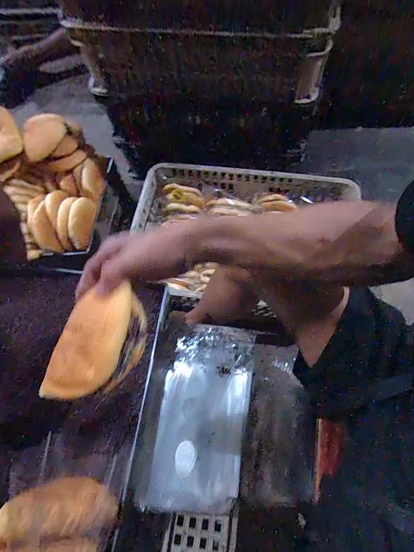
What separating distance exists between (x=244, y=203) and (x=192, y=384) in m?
0.63

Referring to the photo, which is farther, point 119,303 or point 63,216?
point 63,216

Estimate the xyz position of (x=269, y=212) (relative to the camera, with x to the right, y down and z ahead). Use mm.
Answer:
(195, -180, 861)

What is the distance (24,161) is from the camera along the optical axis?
33.38 inches

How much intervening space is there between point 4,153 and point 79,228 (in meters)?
0.27

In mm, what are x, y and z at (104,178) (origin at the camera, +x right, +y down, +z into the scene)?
(-298, -272, 898)

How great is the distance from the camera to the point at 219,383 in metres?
0.45

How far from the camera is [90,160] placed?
0.84 metres

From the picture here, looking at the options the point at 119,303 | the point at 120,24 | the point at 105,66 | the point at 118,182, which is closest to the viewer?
the point at 119,303

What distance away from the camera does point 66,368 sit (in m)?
0.26

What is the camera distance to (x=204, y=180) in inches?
35.90

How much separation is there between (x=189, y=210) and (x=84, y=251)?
1.093ft

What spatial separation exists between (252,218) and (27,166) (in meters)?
0.64

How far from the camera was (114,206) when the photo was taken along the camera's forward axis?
3.067 feet

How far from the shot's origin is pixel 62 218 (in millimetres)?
764

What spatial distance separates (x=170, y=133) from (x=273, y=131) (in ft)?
1.06

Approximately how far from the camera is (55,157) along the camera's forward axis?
31.38 inches

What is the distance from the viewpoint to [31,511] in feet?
1.02

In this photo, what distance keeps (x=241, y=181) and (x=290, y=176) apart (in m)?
0.15

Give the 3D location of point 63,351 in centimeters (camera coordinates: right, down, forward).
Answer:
(-14.1, 7.8, 26.9)

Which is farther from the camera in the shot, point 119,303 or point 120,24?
point 120,24

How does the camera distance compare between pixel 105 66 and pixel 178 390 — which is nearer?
pixel 178 390

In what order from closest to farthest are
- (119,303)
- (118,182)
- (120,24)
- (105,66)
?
(119,303), (120,24), (105,66), (118,182)
